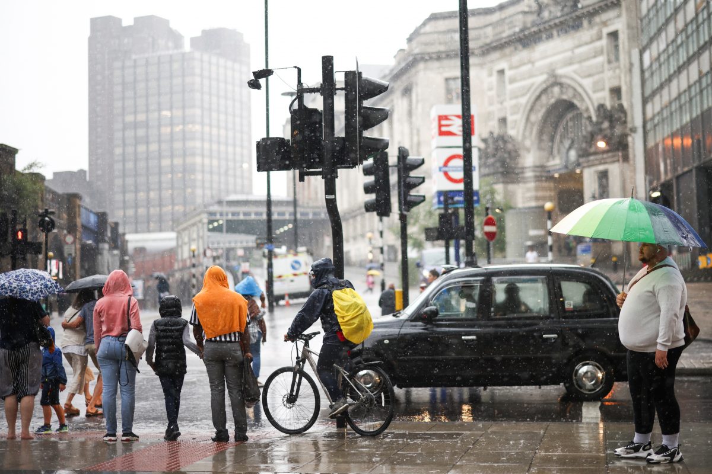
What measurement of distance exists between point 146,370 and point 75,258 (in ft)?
154

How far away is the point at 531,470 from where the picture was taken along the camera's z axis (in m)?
6.46

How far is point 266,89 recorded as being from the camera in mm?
35344

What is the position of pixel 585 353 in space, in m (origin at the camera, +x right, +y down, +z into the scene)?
(2.95, 1.50, 11.03)

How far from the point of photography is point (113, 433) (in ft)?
28.4

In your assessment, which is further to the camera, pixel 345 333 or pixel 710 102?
pixel 710 102

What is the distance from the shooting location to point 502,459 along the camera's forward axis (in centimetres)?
693

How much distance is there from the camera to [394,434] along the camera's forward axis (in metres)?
8.52

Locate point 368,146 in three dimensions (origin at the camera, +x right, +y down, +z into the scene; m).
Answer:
(0.14, -1.03, 9.67)

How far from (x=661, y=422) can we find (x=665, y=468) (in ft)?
1.40

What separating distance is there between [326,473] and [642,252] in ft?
10.1

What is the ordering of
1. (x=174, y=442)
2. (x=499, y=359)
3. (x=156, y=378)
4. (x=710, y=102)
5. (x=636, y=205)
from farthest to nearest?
(x=710, y=102) → (x=156, y=378) → (x=499, y=359) → (x=174, y=442) → (x=636, y=205)

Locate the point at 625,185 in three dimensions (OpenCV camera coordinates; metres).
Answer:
(19.93, -3.79, 63.28)

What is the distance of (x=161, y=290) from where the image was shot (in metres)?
37.2

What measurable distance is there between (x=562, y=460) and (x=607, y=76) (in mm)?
66717

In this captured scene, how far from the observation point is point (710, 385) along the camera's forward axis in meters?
12.4

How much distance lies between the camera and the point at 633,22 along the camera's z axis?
219 ft

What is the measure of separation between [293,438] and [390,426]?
120 cm

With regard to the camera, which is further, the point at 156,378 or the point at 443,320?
the point at 156,378

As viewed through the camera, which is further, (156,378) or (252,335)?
(156,378)

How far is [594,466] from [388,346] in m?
4.72

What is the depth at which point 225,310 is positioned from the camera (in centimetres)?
825

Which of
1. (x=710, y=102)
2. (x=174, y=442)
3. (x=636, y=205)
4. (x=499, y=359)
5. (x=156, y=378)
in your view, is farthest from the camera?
(x=710, y=102)
